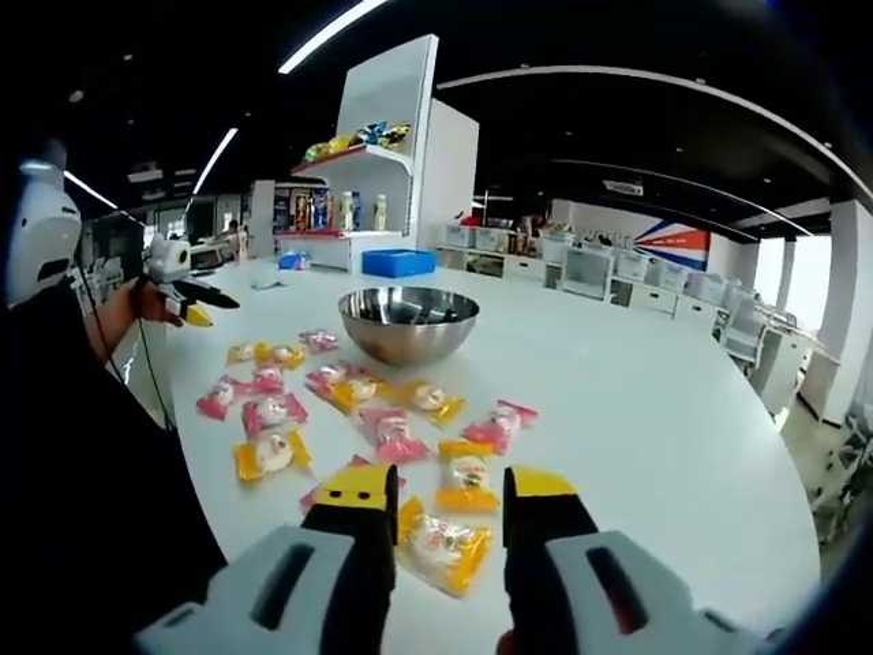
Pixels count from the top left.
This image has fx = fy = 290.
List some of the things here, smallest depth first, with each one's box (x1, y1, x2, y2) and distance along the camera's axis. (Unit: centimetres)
colorful snack bag: [397, 498, 492, 596]; 14.3 cm
colorful snack bag: [233, 431, 311, 482]; 20.1 cm
colorful snack bag: [435, 441, 499, 512]; 20.3 cm
colorful snack bag: [196, 374, 251, 420]; 24.6 cm
colorful snack bag: [241, 393, 308, 438]; 25.0 cm
colorful snack bag: [359, 408, 430, 464]; 25.6 cm
colorful snack bag: [462, 400, 539, 454]; 28.9 cm
colorful snack bag: [251, 364, 284, 394]; 31.2 cm
colorful snack bag: [393, 379, 465, 427]; 31.7 cm
silver metal bowl: [338, 287, 479, 367]; 31.8 cm
colorful snack bag: [226, 341, 266, 366]; 36.9 cm
colorful snack bag: [255, 343, 306, 370]; 37.8 cm
colorful snack bag: [299, 329, 340, 353]; 45.5 cm
blue plastic bin: [361, 248, 436, 278]; 102.9 cm
white display shelf: [291, 145, 412, 181]; 116.8 cm
white storage bin: [615, 250, 648, 281]; 193.0 cm
white storage bin: [540, 232, 573, 263]; 222.8 cm
white storage bin: [475, 228, 509, 252]; 271.9 cm
white storage bin: [445, 225, 475, 248]; 292.0 cm

